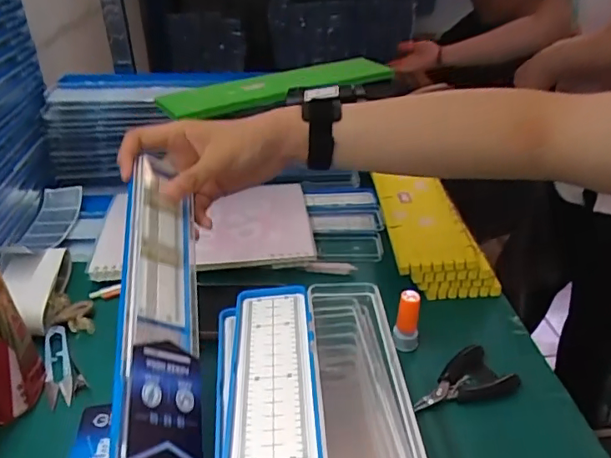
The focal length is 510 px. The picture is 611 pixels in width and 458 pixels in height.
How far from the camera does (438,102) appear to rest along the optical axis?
0.447 meters

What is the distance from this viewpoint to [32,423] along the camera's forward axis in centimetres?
41.1

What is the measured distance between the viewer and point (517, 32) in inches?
37.75

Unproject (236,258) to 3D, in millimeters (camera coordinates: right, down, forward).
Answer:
(-78, 33, 571)

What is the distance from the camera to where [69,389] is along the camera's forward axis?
0.439 m

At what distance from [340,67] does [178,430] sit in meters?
0.516

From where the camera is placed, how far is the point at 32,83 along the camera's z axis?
2.177 feet

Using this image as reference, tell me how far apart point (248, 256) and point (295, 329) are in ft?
0.691

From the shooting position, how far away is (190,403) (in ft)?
1.071

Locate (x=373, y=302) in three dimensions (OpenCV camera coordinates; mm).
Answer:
(53, 58, 404)

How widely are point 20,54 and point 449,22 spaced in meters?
0.931

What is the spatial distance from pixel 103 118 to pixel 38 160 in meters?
0.104

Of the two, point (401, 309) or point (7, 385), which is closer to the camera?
point (7, 385)

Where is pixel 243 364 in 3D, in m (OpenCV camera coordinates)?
(-0.042, 0.091, 0.341)

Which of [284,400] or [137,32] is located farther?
[137,32]

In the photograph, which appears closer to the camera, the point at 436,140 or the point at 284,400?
the point at 284,400

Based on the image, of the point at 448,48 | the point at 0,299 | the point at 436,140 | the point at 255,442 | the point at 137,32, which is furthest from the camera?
the point at 137,32

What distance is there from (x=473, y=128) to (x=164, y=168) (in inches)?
10.52

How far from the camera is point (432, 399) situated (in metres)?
0.434

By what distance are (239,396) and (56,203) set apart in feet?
1.558

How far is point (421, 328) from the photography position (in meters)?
0.507

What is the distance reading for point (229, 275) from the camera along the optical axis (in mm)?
571

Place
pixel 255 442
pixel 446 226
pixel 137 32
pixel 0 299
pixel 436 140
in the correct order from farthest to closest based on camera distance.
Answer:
pixel 137 32
pixel 446 226
pixel 436 140
pixel 0 299
pixel 255 442
